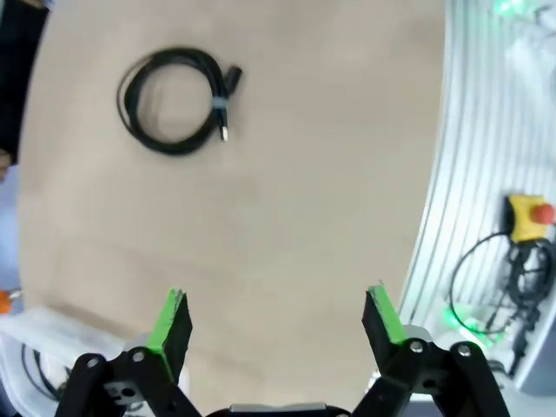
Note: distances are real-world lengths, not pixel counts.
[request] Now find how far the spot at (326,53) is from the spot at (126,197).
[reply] 30.7 cm.
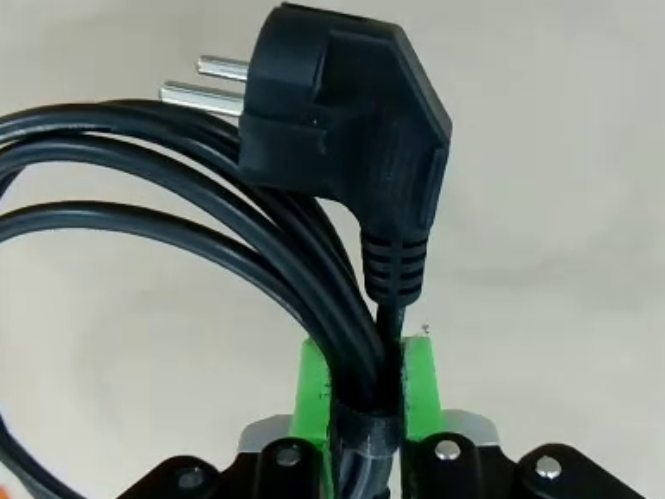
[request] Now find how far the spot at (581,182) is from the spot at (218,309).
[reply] 18.9 cm.
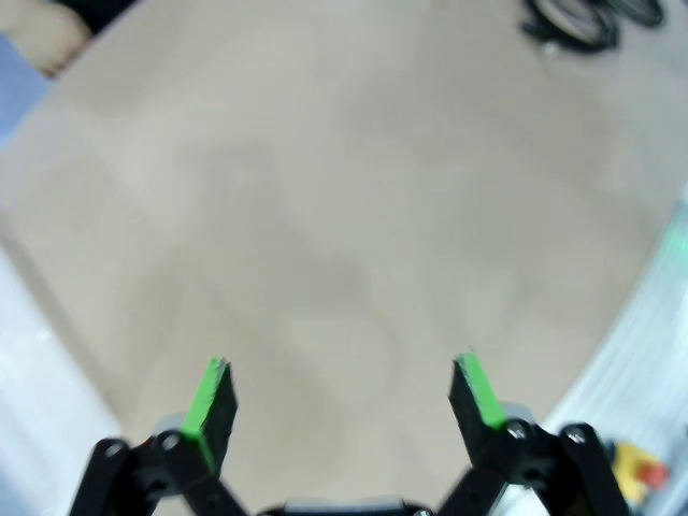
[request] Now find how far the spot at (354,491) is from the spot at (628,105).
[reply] 48.6 cm.
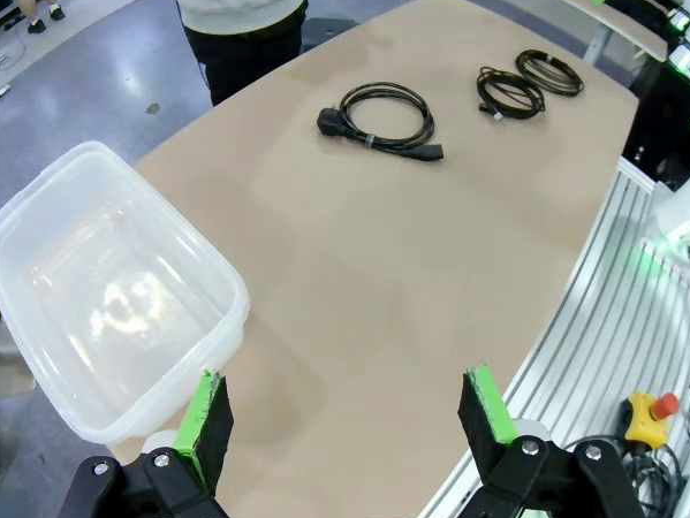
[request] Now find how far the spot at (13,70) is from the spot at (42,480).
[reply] 276.6 cm.
